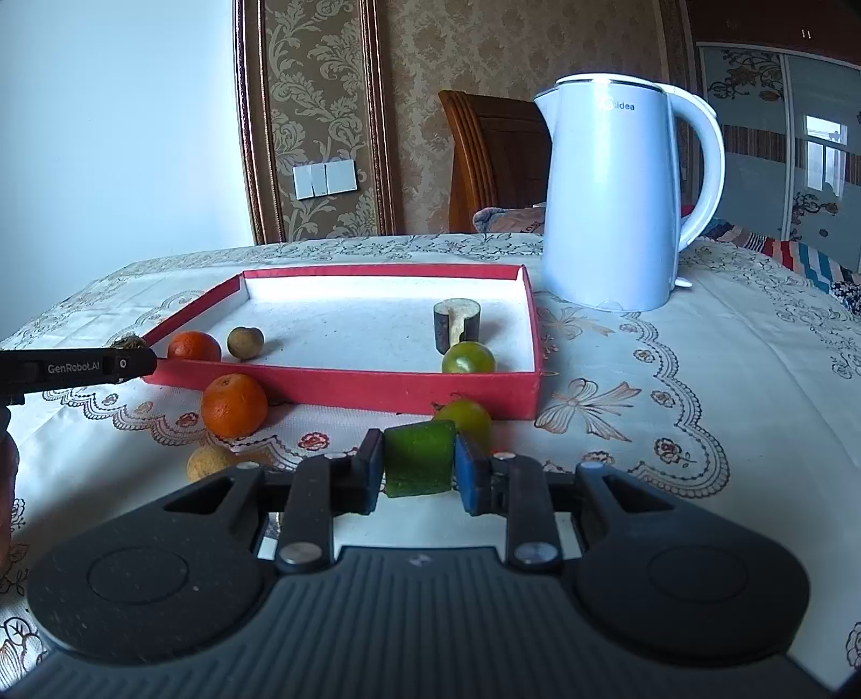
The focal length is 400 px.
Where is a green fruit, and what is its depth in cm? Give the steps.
Pixel: (467, 357)
Opposite edges: (443, 357), (493, 357)
Size in pixels = 493 - 443 = 50 px
Physical size: about 3.1 cm
Distance = focal length * physical size / size in pixels = 400 * 3.1 / 50 = 24.8 cm
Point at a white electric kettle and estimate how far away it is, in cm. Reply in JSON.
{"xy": [614, 232], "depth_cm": 33.5}
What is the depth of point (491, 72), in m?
1.21
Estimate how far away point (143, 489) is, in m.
0.18
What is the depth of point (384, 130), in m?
1.04
